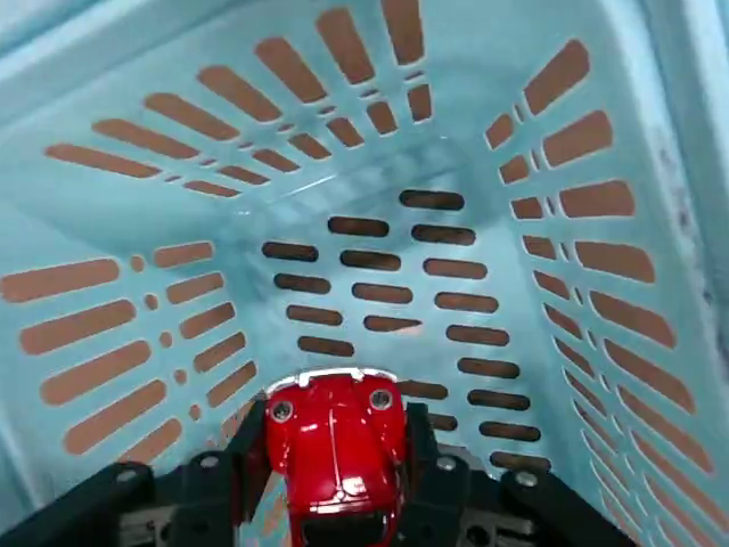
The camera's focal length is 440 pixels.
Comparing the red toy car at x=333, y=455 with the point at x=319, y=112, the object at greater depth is the point at x=319, y=112.
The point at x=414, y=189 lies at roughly 26.1 centimetres from the camera.
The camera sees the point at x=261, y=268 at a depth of 28.3 centimetres.
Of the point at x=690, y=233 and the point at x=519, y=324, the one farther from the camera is the point at x=519, y=324.
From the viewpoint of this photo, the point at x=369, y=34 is 13.8 centimetres away.
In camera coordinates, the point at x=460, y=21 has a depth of 13.5 centimetres.
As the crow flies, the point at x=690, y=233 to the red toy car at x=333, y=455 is 11.0 centimetres.
